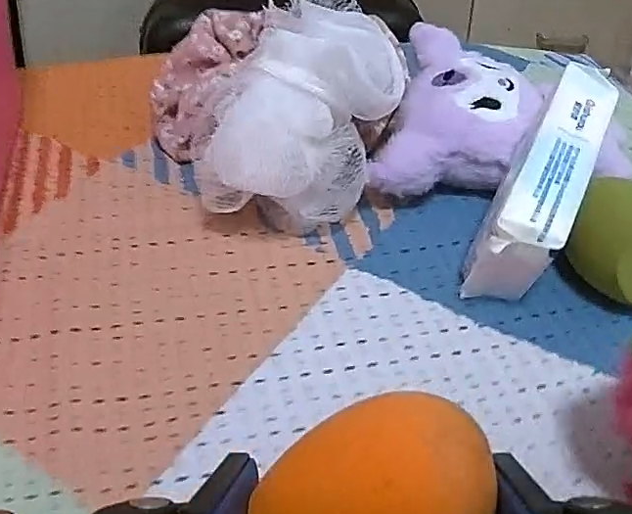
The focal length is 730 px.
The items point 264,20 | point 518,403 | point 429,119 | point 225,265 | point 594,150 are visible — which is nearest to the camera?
point 518,403

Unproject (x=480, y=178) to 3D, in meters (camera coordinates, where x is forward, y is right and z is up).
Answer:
(0.271, 0.062, 0.030)

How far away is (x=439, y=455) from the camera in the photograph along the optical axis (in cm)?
12.7

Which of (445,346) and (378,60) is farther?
(378,60)

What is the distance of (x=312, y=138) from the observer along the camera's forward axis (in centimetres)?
24.2

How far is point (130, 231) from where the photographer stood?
0.258 meters

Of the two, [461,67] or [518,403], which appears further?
[461,67]

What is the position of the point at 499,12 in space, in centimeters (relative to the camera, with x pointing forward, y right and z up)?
(111.3, 29.2, 40.0)

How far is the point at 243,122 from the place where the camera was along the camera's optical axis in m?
0.237

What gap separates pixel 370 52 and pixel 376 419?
0.481 ft

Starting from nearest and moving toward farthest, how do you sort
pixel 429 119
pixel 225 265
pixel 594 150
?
pixel 594 150, pixel 225 265, pixel 429 119

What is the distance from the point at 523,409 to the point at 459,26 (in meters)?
1.022

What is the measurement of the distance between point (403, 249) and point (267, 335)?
2.51 inches

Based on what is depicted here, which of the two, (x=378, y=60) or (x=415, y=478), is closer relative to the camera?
(x=415, y=478)

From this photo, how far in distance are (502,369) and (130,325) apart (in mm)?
114

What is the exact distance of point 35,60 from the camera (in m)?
1.013

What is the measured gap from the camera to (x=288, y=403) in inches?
7.81

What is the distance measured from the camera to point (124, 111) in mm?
333

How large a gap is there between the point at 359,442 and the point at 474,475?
0.022 metres

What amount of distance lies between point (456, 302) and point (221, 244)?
0.274ft

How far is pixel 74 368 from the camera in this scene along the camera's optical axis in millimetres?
204

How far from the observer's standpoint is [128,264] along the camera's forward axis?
0.243 metres

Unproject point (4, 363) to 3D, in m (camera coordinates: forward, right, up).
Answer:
(0.204, -0.094, -0.031)
